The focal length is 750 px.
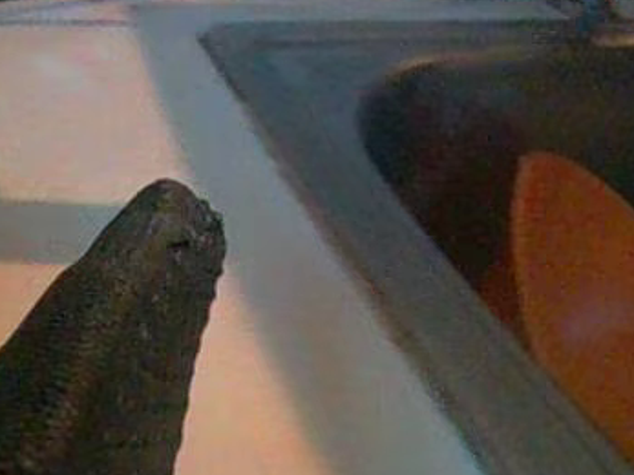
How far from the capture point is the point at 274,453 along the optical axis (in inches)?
6.49

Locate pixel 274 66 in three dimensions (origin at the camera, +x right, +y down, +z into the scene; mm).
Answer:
(-18, -74, 321)

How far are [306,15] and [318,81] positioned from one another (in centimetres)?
7.2

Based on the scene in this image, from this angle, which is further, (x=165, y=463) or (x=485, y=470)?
(x=485, y=470)

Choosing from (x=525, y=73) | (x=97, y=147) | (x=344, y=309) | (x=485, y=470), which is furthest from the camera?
(x=525, y=73)

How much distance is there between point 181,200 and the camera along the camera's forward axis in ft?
0.308

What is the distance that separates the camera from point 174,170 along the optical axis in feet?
0.823

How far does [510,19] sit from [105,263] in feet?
1.248

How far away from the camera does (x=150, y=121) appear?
275 mm

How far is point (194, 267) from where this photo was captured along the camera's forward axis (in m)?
0.091

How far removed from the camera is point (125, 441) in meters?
0.073

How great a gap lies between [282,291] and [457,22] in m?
0.247

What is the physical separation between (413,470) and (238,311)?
63mm

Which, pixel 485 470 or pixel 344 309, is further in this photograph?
pixel 344 309

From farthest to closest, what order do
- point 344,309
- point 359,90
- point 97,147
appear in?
point 359,90 → point 97,147 → point 344,309

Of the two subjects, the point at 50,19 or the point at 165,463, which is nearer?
the point at 165,463

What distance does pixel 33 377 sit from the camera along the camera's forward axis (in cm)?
6.7

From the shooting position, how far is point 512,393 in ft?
0.599

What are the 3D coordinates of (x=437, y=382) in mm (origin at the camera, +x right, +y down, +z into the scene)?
(30, 36, 184)

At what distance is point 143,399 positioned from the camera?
0.252ft

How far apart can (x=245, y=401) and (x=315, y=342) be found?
0.025 meters

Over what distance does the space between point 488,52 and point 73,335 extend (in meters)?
0.348

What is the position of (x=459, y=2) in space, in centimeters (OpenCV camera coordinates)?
(8.3, -13.7, 42.0)
